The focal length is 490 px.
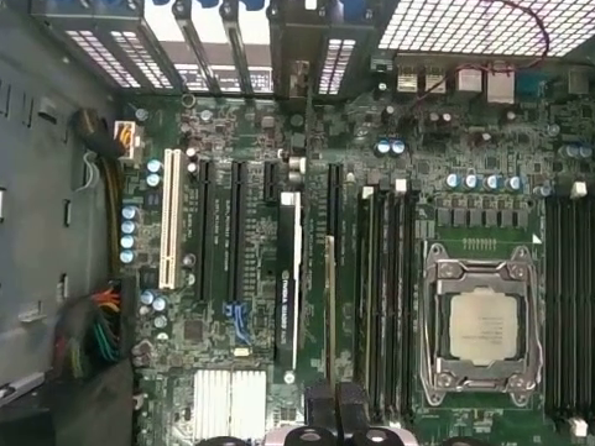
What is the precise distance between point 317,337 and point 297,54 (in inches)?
6.77

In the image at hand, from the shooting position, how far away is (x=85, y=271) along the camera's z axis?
0.28 meters

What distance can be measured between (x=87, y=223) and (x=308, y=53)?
15.5cm

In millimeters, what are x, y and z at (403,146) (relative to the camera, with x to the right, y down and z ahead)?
(67, -49, 309)

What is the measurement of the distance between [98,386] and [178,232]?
101mm

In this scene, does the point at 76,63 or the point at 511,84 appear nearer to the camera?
the point at 76,63

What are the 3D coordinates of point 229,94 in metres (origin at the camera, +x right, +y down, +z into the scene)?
(-0.044, -0.083, 0.316)

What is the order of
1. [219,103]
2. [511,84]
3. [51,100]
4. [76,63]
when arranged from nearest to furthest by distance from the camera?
[51,100], [76,63], [511,84], [219,103]

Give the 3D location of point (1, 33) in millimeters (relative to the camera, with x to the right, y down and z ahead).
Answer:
(-116, -74, 190)

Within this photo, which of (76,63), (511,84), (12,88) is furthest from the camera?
(511,84)

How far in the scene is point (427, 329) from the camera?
311mm

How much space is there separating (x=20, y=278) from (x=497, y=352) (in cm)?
27.0

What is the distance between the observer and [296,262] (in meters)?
0.24

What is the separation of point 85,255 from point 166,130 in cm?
9.4

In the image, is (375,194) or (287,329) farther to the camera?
(375,194)

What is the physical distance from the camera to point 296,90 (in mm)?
281

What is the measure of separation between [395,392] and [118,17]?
0.853ft

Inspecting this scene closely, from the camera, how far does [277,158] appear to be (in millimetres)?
316

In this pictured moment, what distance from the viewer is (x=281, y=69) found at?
259 mm

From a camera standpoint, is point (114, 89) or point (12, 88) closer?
point (12, 88)

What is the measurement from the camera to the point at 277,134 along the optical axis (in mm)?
317

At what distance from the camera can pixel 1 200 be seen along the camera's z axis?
19.3 centimetres

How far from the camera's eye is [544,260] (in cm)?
31.7
